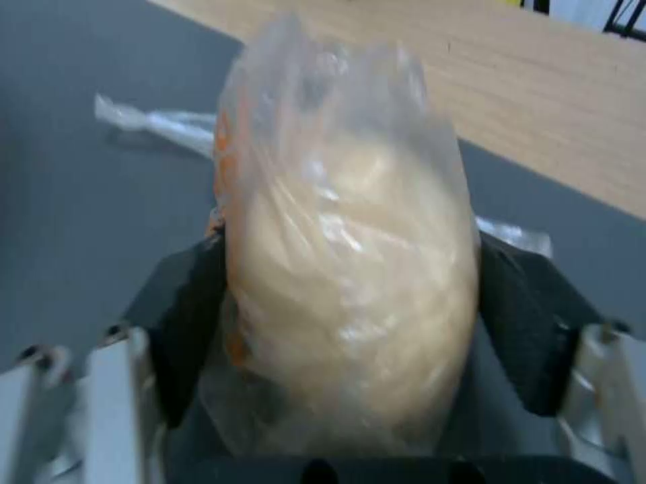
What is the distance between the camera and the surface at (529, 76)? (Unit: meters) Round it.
about 0.24 m

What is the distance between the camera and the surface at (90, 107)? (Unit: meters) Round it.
about 0.17 m

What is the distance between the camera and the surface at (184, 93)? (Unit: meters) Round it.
about 0.18 m

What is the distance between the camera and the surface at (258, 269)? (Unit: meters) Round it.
about 0.10 m

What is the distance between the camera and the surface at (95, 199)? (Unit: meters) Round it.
about 0.14 m

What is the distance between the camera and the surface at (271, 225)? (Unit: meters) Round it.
about 0.10 m

